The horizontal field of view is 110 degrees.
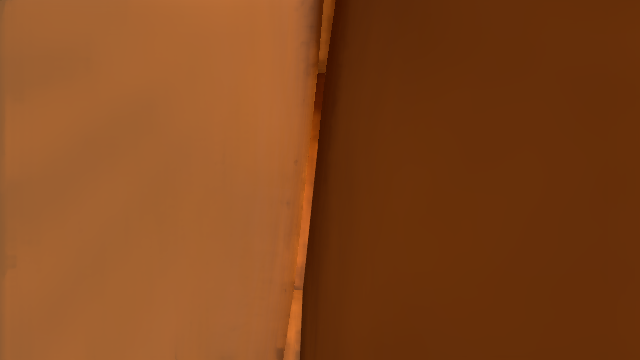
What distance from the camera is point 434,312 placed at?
0.383ft

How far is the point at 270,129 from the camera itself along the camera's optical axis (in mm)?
248

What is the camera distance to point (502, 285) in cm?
8.0

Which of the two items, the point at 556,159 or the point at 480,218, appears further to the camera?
the point at 480,218

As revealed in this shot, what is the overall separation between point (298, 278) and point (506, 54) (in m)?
3.32

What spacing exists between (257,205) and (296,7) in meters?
0.32

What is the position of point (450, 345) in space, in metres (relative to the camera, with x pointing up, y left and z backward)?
(-0.075, -0.059, -0.102)

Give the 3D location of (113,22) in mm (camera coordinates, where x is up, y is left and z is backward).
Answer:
(36, 47, -51)

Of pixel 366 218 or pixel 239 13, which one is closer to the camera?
pixel 239 13

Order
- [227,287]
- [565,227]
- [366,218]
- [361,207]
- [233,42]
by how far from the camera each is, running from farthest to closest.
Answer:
[361,207], [366,218], [227,287], [233,42], [565,227]

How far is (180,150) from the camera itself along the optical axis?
0.08 m

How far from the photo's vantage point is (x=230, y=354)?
18.2 centimetres

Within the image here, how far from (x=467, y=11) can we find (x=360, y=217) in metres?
0.23

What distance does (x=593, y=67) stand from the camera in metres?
0.06

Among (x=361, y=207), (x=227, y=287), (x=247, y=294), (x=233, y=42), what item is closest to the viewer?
(x=233, y=42)

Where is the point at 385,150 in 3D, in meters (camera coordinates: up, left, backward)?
(0.029, -0.065, -0.223)

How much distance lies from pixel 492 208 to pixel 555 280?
0.03m

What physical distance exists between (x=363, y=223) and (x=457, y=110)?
7.26 inches

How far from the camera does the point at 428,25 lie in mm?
159

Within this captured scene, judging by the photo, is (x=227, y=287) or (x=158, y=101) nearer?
(x=158, y=101)

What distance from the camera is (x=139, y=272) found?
68 mm

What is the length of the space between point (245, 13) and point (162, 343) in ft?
0.55

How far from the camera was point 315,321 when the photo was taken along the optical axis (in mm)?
758
